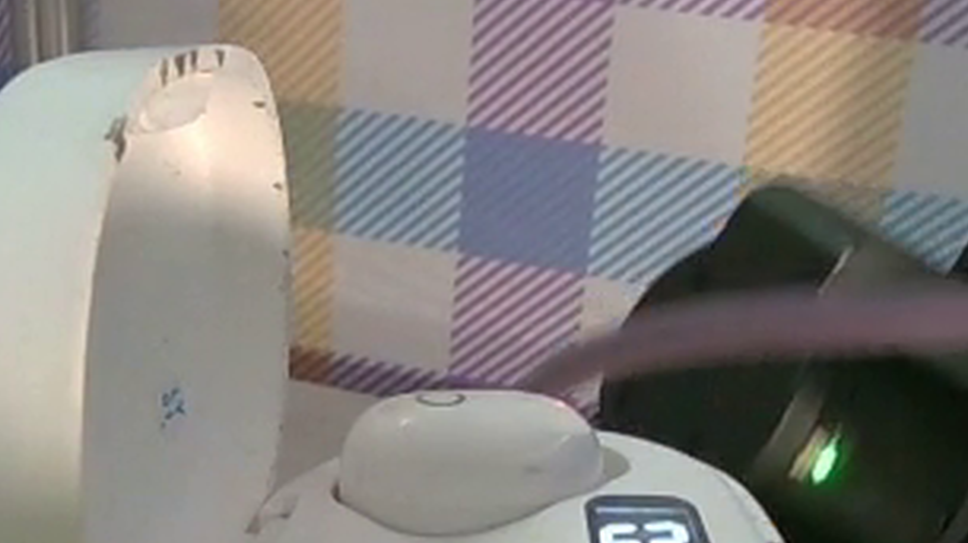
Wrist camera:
In a per-half count of items, which half's total, right or left, does the lid at pixel 160,220 not add to?
Answer: right
If you trim the photo inward from its left edge, which gets cut off first, the earbud at pixel 436,465 or the lid at pixel 160,220?
Answer: the lid
